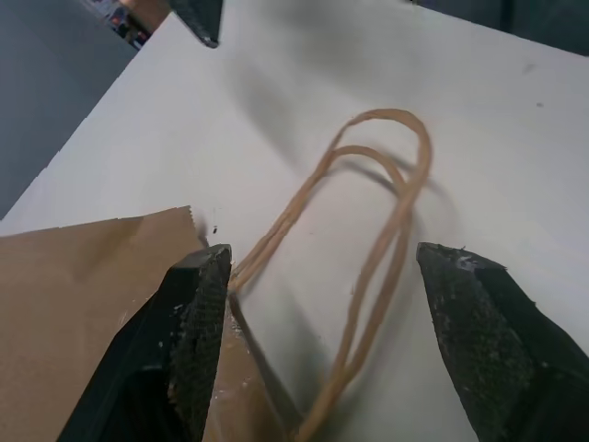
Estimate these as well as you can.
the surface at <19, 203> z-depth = 20.8 inches
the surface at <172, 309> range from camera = 2.7 inches
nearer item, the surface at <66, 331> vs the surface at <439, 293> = The surface at <439, 293>
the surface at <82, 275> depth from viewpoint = 6.5 inches
